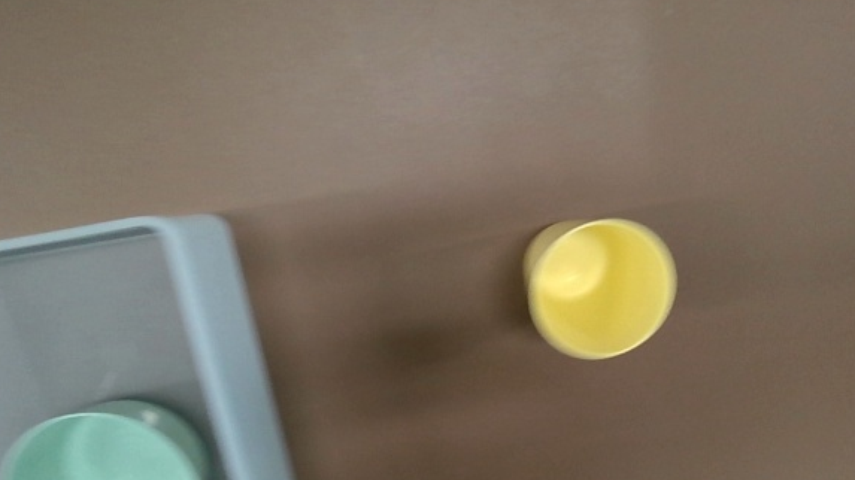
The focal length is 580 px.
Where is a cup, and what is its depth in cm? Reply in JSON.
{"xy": [600, 278], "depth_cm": 38.8}
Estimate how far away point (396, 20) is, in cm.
34.3
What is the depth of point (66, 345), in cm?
38.5
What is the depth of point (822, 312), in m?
0.41
